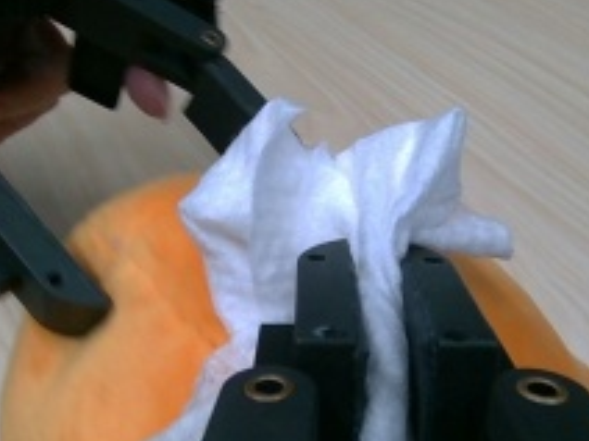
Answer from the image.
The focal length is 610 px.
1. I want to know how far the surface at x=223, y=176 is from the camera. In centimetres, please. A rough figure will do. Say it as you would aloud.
Eleven centimetres
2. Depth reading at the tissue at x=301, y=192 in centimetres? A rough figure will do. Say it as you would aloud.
Eleven centimetres
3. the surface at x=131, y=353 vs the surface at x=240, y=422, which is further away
The surface at x=131, y=353
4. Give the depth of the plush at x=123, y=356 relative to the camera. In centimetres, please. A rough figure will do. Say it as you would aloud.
Ten centimetres
